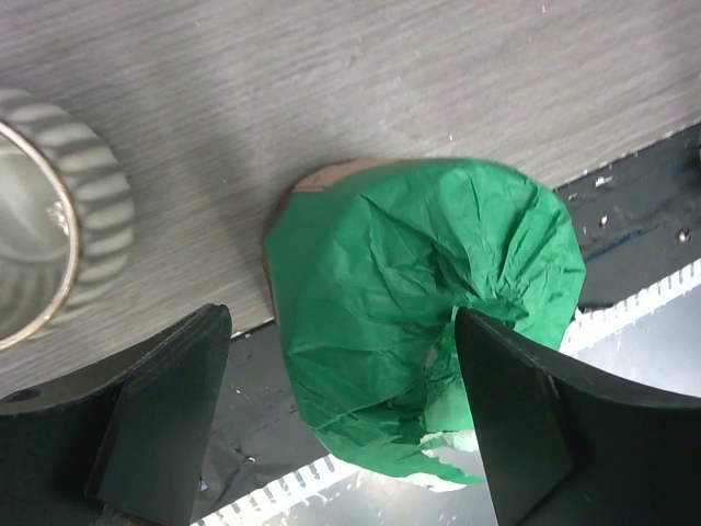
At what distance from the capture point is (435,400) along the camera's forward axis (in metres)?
0.139

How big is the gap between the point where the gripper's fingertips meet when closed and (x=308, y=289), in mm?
21

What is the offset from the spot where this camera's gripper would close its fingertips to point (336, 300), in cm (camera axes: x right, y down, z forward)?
(-0.1, -0.8, -1.9)

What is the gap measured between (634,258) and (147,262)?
331 millimetres

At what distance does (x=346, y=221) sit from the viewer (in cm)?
13.1

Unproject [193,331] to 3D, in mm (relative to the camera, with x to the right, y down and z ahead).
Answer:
(-43, 18, 118)

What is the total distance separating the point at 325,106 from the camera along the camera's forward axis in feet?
0.749

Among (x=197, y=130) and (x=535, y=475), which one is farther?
(x=197, y=130)

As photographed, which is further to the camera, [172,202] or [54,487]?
[172,202]

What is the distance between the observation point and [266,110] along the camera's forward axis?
221 millimetres

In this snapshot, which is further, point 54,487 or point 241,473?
point 241,473

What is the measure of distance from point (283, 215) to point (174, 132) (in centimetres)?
7.4

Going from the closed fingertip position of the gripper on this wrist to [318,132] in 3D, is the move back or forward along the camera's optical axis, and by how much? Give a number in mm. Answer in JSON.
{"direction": "forward", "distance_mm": 81}

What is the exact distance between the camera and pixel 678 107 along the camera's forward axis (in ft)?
0.969

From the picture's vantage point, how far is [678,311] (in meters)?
0.346

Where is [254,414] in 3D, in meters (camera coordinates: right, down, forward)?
(-0.059, 0.091, 0.260)

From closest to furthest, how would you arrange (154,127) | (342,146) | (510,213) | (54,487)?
(54,487)
(510,213)
(154,127)
(342,146)

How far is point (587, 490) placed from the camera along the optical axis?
0.234 ft

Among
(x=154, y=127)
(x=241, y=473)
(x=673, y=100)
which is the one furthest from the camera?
(x=673, y=100)

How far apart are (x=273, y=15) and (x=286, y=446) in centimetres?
24.6

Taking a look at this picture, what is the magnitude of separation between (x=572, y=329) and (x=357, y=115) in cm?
22.0

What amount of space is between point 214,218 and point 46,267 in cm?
8.1

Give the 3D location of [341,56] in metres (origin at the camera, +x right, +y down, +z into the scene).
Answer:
(-0.005, -0.110, 0.224)

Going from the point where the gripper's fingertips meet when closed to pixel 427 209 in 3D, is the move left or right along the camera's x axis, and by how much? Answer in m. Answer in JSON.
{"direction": "right", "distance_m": 0.026}

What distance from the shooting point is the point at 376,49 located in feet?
0.750

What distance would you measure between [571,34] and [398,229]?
0.219 meters

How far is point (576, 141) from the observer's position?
10.97 inches
